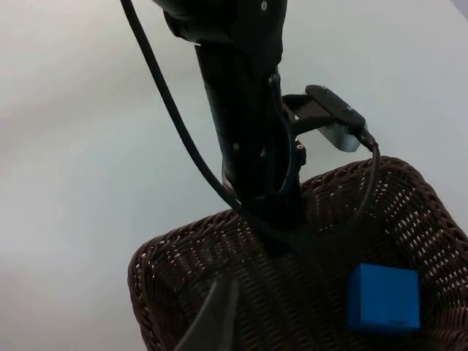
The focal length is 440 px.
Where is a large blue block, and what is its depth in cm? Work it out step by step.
Pixel: (382, 298)
Edges: (346, 296), (419, 302)
Span in pixels = √((419 − 346)² + (302 − 296)²) = 73 px
Real span ≈ 6.3 cm
Distance from the camera = focal length × real span ÷ span in pixels = 440 × 6.3 ÷ 73 = 38.0 cm
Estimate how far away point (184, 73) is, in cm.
57.0
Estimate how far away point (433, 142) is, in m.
0.536
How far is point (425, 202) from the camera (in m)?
0.429
